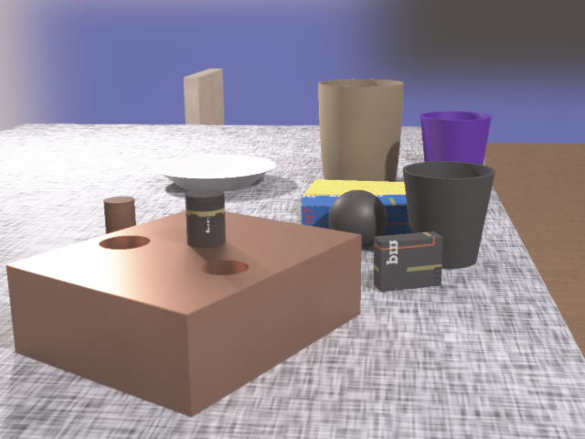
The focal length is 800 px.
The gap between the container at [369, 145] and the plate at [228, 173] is 2.3 inches.
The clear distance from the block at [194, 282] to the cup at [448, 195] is 4.5 inches.
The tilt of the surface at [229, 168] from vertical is 59°.
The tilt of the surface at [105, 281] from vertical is 90°.
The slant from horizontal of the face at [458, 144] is 83°.
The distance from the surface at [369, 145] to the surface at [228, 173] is 8.2 inches.
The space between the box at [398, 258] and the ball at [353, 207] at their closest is 2.9 inches.
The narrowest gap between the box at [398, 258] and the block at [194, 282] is 1.9 inches.
